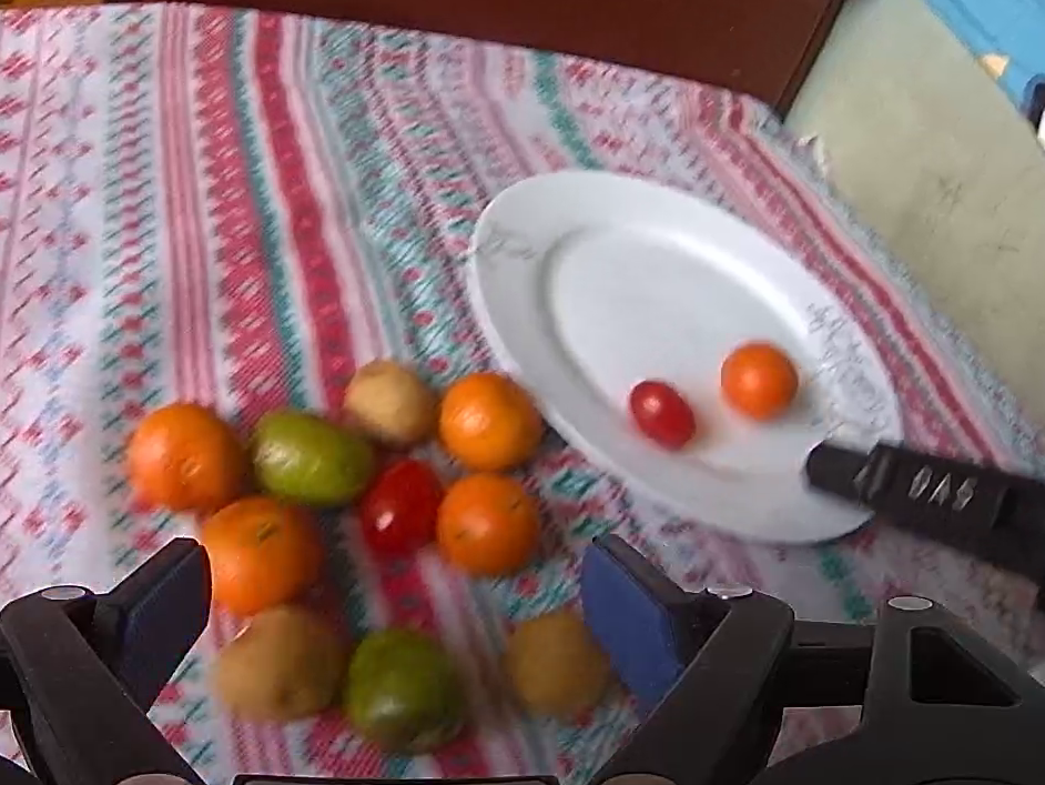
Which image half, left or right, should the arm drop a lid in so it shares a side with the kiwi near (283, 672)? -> Left.
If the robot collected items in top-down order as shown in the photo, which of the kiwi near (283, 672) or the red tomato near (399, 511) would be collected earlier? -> The red tomato.
